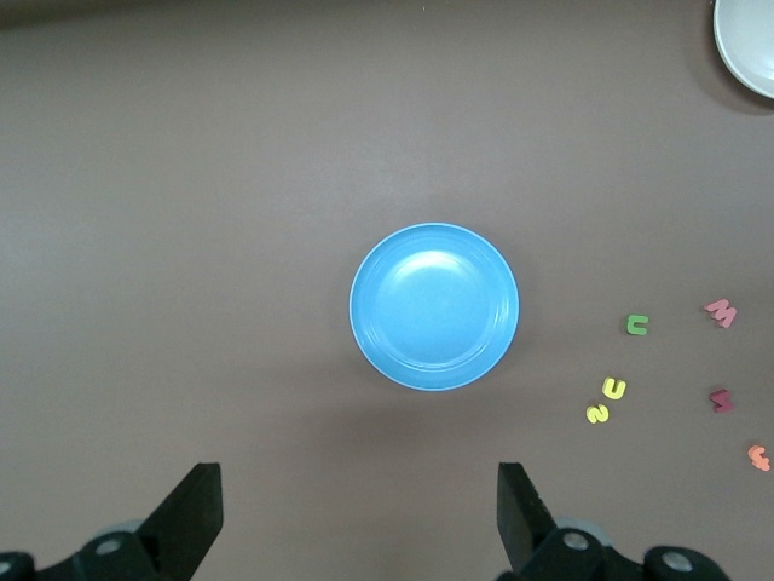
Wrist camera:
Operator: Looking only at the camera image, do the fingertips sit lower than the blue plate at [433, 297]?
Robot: yes
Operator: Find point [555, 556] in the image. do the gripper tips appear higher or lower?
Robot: higher
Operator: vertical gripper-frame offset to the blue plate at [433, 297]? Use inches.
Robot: 1.0 up
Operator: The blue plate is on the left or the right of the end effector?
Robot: right
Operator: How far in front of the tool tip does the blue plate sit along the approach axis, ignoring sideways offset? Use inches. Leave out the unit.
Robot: 15.9
